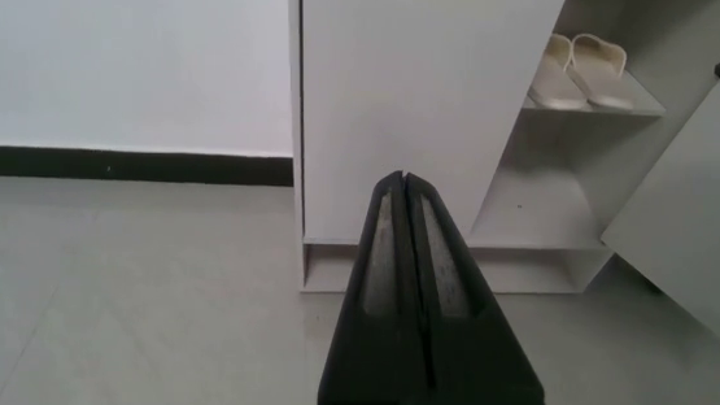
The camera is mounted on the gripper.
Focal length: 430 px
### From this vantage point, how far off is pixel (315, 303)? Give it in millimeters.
about 711 millimeters

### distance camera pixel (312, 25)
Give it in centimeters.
about 38.1 centimeters

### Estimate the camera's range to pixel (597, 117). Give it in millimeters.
about 714 millimeters

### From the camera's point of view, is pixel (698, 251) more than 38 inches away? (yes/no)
no

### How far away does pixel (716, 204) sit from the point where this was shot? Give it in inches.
about 20.2 inches

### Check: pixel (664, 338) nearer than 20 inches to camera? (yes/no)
no

